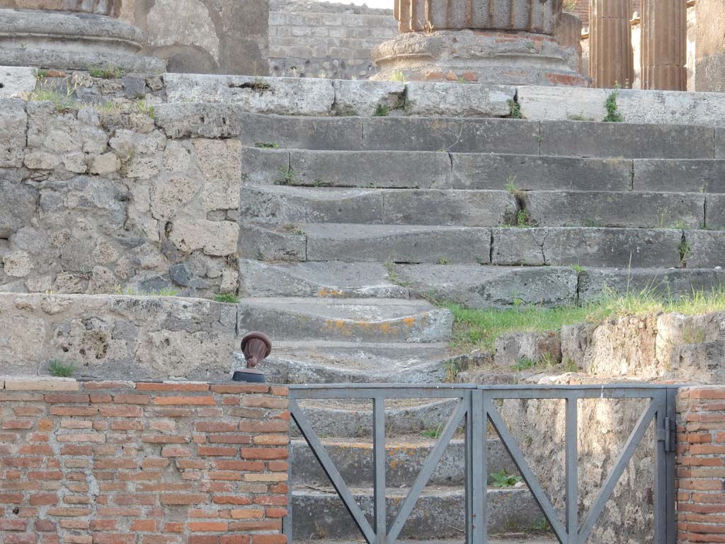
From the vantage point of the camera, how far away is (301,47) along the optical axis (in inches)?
1670

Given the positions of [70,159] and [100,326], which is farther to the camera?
[70,159]

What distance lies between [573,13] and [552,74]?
25.8 m

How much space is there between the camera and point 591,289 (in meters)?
15.5

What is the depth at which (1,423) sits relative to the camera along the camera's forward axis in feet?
28.6

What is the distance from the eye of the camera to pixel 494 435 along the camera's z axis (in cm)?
1206

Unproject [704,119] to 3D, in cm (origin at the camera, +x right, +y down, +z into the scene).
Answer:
(271, -121, 1952)

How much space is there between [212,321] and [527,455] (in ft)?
10.1

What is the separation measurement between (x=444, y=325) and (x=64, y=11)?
18.9 feet

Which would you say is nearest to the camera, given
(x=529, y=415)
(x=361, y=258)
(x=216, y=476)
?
(x=216, y=476)

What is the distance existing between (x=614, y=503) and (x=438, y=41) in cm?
1014

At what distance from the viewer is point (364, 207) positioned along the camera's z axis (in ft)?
54.1

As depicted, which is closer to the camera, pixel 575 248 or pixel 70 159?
pixel 70 159

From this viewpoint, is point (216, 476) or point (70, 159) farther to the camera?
point (70, 159)

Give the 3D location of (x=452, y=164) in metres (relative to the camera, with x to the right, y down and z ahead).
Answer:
(0.63, -0.75, 17.31)

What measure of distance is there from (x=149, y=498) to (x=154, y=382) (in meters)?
0.42

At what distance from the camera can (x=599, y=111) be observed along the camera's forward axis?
62.6ft

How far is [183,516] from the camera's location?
884 centimetres

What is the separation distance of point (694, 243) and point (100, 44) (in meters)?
4.91

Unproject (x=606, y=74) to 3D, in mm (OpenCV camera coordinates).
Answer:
(2831, -2289, 28578)

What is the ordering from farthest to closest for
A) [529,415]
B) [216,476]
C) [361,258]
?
[361,258], [529,415], [216,476]

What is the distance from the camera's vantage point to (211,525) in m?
8.83

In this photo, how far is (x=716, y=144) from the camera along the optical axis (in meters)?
18.8
